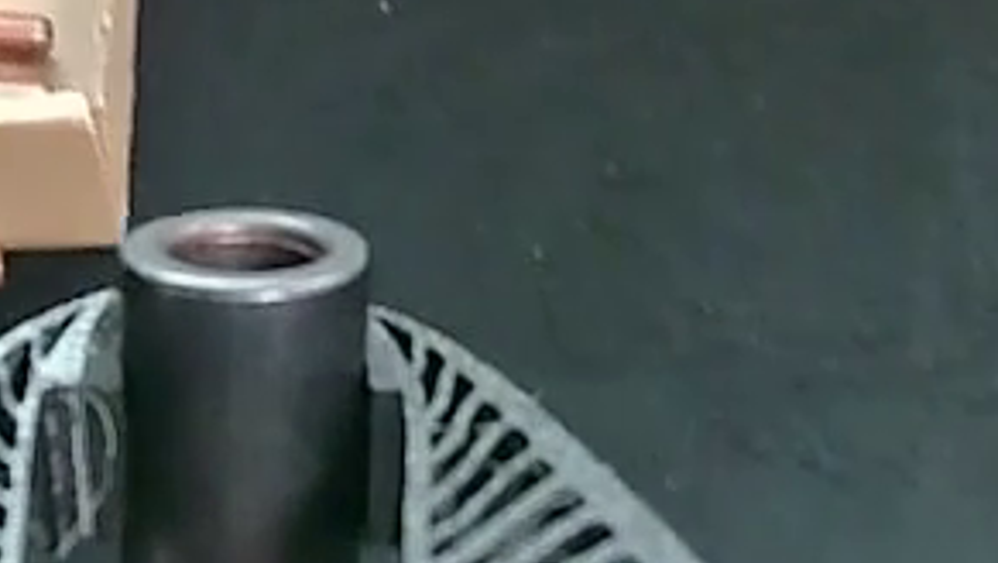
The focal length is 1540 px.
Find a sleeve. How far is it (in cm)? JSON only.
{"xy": [241, 468], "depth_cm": 12.2}
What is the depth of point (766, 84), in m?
0.317
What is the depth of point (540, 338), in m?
0.282
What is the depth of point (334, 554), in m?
0.127
